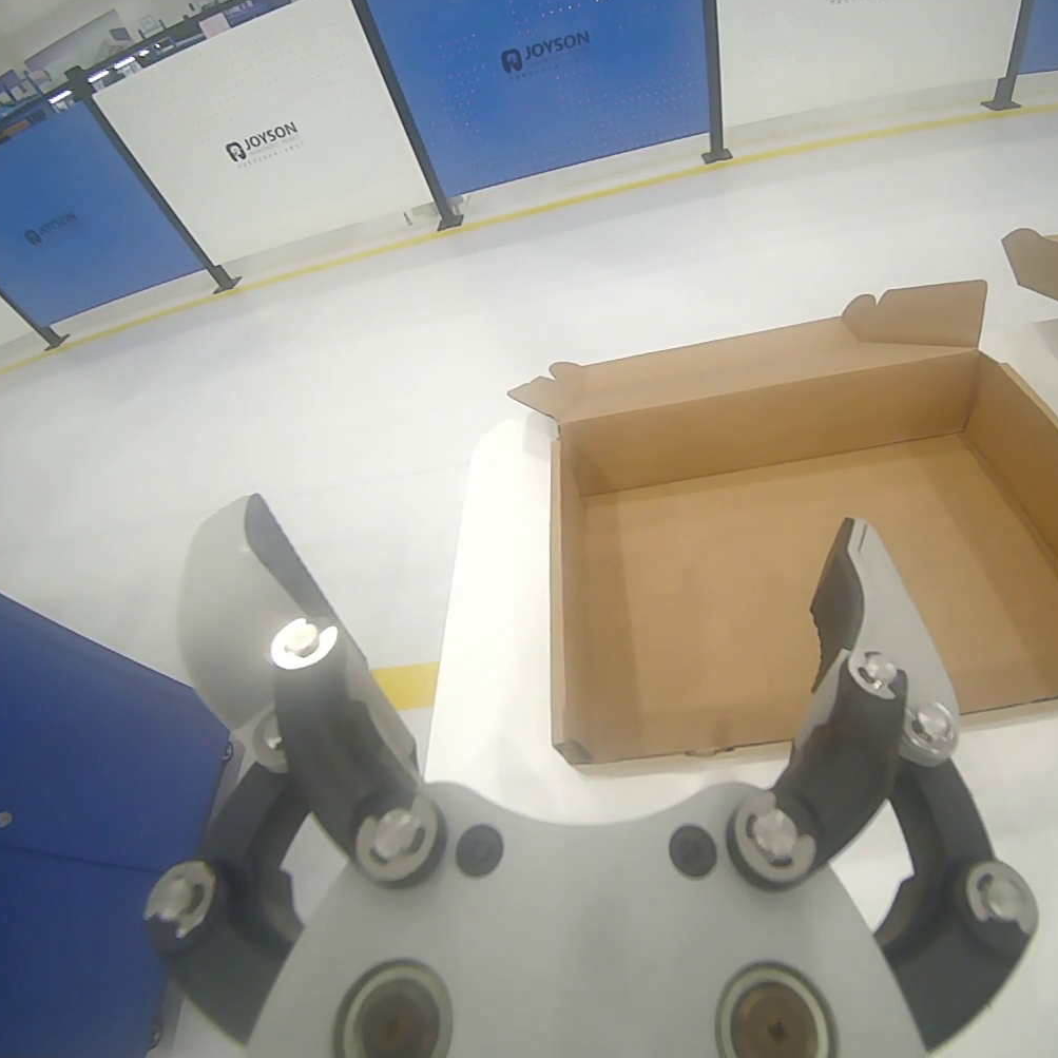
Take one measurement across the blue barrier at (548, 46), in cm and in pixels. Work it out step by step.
Physical span ≈ 143.8 cm
Edge pixels: (401, 84), (702, 8)
Apparent span = √((702 - 401)² + (84 - 8)²) = 310 px
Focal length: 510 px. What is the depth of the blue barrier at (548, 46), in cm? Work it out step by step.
Depth = focal length × physical span / apparent span = 510 × 143.8 / 310 = 236.6 cm
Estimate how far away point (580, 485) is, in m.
0.409
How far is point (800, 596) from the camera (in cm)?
32.8
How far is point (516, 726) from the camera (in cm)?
31.2
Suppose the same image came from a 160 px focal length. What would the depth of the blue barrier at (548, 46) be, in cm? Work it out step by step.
Depth = focal length × physical span / apparent span = 160 × 143.8 / 310 = 74.2 cm
